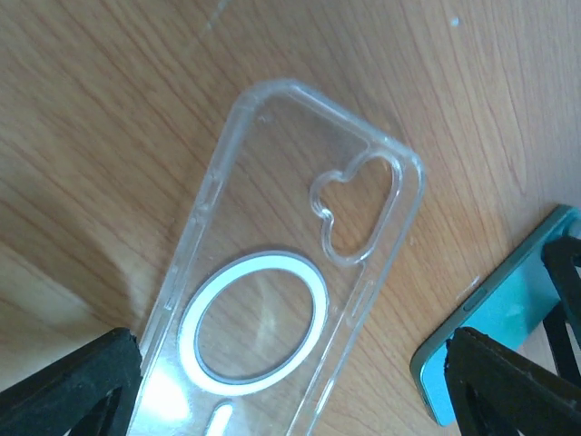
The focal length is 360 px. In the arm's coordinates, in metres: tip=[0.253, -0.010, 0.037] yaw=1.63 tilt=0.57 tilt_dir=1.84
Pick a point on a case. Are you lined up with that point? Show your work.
Case: at (245, 349)
Going straight down, the gripper lands at: (245, 299)
Offset right in the image ~ -0.001 m
Offset up in the image ~ -0.021 m
Image right, in the arm's axes = (cos(yaw), sin(yaw)) = (cos(1.63), sin(1.63)) = (-0.059, 0.998)
Image up, in the arm's axes = (-sin(yaw), cos(yaw)) = (-0.998, -0.059)
Move = offset right * image right + offset up * image up = -0.001 * (-0.059, 0.998) + (-0.021) * (-0.998, -0.059) = (0.021, 0.000) m
New position = tip + move = (0.253, -0.010) + (0.021, 0.000) = (0.274, -0.010) m
Length of the move = sqrt(0.021**2 + 0.000**2) = 0.021 m
Lined up (within 0.02 m)? 0.021 >= 0.02, so no
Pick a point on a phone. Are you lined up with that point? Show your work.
Phone: at (517, 295)
Going straight down, the gripper lands at: (245, 299)
Offset right in the image ~ 0.170 m
Offset up in the image ~ -0.047 m
Image right, in the arm's axes = (cos(yaw), sin(yaw)) = (cos(1.63), sin(1.63)) = (-0.059, 0.998)
Image up, in the arm's axes = (-sin(yaw), cos(yaw)) = (-0.998, -0.059)
Move = offset right * image right + offset up * image up = 0.170 * (-0.059, 0.998) + (-0.047) * (-0.998, -0.059) = (0.037, 0.172) m
New position = tip + move = (0.253, -0.010) + (0.037, 0.172) = (0.290, 0.162) m
Length of the move = sqrt(0.037**2 + 0.172**2) = 0.176 m
Lined up (within 0.02 m)? 0.176 >= 0.02, so no
